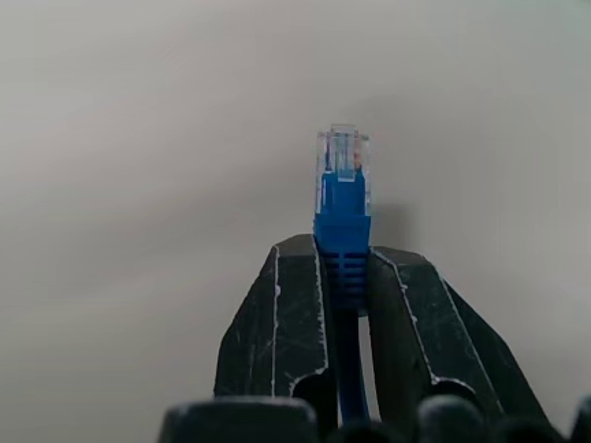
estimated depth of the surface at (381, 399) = 79 mm.
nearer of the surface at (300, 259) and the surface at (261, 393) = The surface at (261, 393).
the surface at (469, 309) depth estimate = 74 mm.
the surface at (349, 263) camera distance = 96 mm.
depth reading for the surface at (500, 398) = 61 mm.
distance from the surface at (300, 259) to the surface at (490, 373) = 33 mm.
